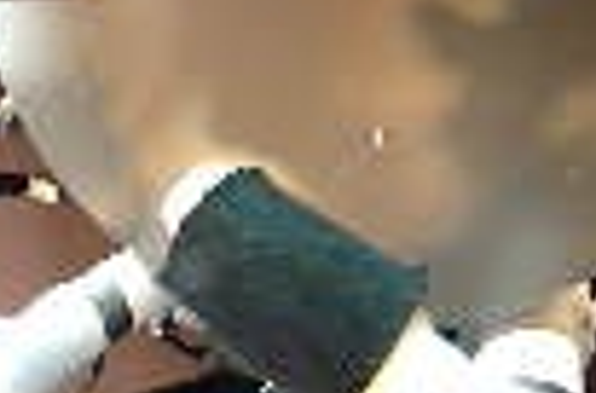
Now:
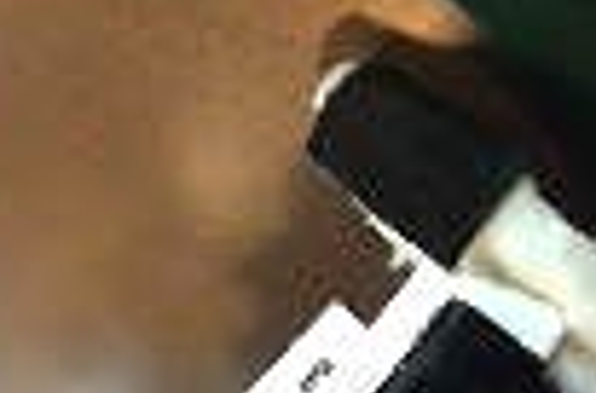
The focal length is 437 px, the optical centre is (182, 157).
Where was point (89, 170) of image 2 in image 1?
out of view
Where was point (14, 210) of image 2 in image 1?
out of view
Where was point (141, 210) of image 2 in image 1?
out of view
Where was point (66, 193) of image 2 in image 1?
out of view
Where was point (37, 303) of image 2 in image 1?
out of view
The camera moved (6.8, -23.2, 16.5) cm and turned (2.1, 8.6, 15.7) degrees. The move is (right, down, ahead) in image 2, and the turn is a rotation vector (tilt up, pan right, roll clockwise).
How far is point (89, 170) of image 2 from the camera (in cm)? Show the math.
Match in image 1: out of view, so can't triangulate
Estimated depth ~ 9.4 cm
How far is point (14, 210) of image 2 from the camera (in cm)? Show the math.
Match in image 1: out of view, so can't triangulate
Estimated depth ~ 11.3 cm
